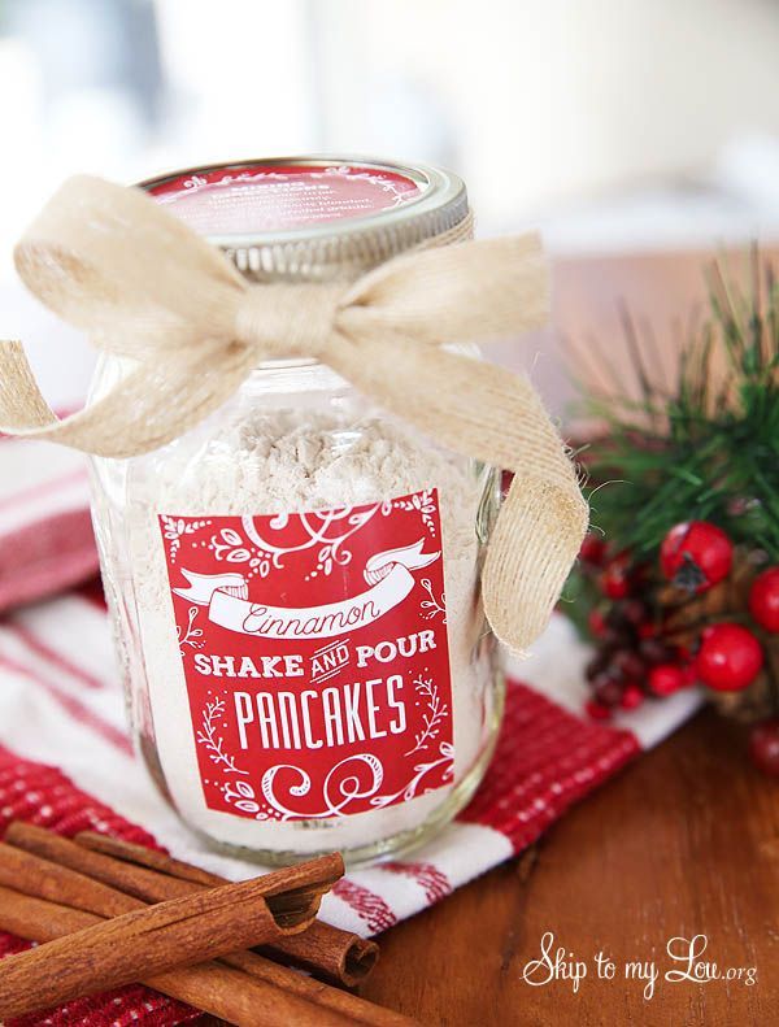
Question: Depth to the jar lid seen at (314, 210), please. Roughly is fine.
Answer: 41 cm.

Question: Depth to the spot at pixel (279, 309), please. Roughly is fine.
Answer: 38 cm.

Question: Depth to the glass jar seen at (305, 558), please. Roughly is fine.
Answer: 41 cm.

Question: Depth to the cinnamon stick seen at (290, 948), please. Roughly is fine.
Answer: 42 cm.

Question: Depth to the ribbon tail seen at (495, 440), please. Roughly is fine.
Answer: 40 cm.

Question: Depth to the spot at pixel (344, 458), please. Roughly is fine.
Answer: 41 cm.

